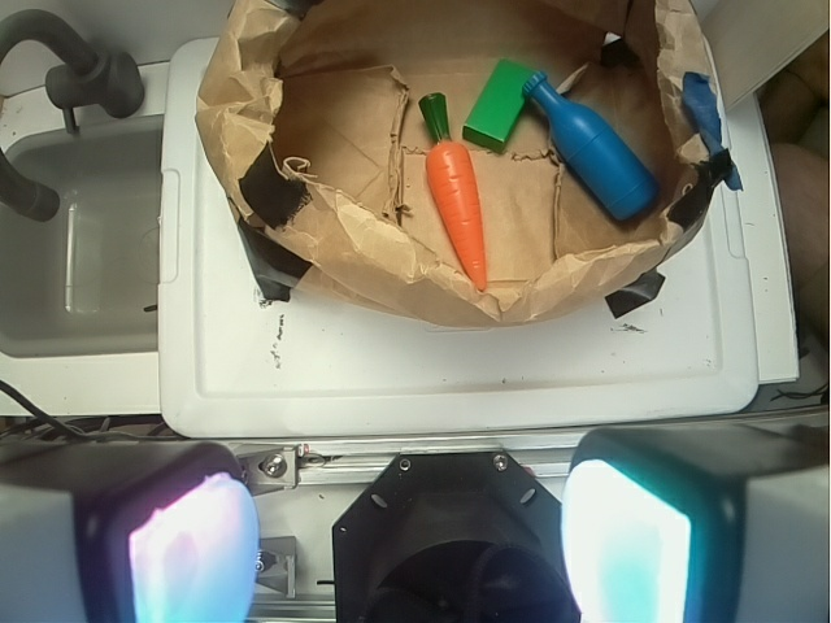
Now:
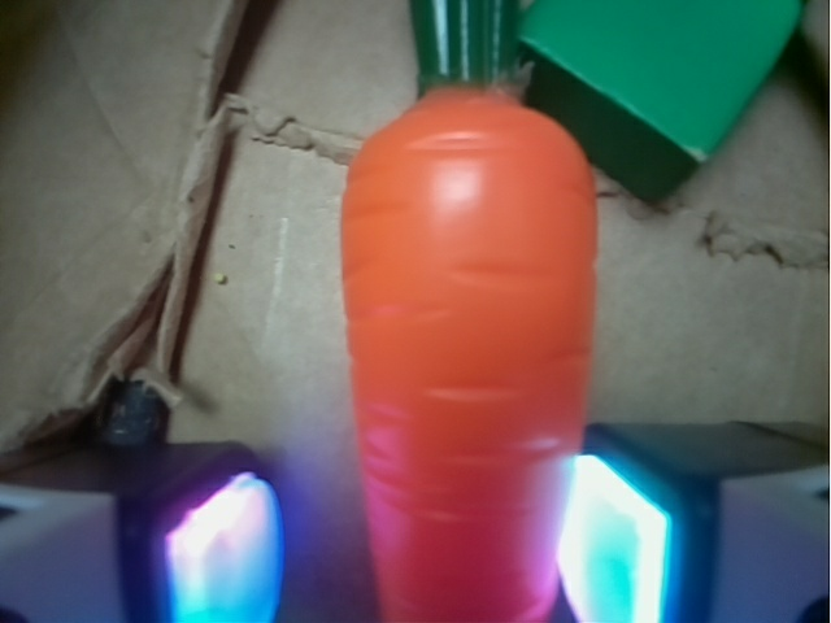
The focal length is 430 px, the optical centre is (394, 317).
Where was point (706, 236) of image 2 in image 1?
[512, 157]
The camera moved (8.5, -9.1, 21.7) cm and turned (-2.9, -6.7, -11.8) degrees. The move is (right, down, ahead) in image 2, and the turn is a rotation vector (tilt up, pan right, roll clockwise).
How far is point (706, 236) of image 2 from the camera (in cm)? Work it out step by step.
Same point in image 1: (512, 157)
Lens distortion: too large to triangulate
Estimated depth ~ 7.4 cm
